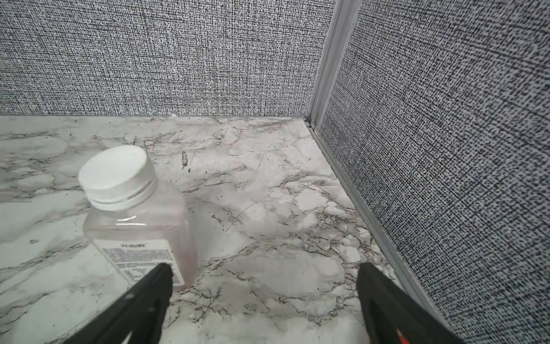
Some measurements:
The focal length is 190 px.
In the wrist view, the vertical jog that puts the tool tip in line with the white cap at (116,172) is 3 cm up.
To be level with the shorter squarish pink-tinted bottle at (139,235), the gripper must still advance 4 cm.
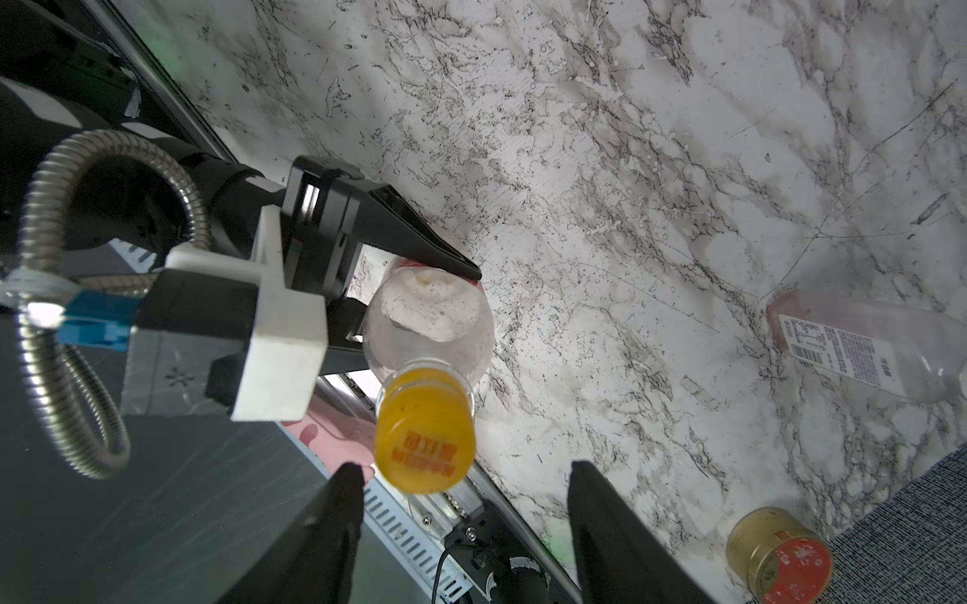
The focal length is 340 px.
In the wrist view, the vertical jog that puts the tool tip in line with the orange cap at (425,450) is 1 cm up.
